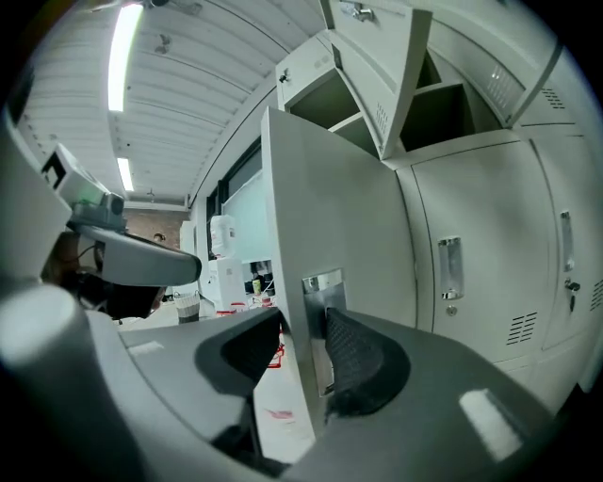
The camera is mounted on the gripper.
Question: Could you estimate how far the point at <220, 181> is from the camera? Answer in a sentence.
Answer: The depth is 2.68 meters.

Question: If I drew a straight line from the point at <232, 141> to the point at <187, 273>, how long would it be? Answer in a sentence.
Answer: I'd say 2.53 meters.

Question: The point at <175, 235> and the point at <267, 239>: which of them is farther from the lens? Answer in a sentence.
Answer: The point at <175, 235> is farther.

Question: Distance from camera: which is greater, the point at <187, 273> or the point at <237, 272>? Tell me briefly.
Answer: The point at <237, 272>.

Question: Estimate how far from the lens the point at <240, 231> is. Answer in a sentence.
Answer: It's 2.16 meters away.

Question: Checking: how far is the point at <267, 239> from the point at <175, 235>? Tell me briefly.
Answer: Approximately 3.55 meters.

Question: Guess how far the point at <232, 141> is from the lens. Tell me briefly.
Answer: Roughly 1.82 meters.

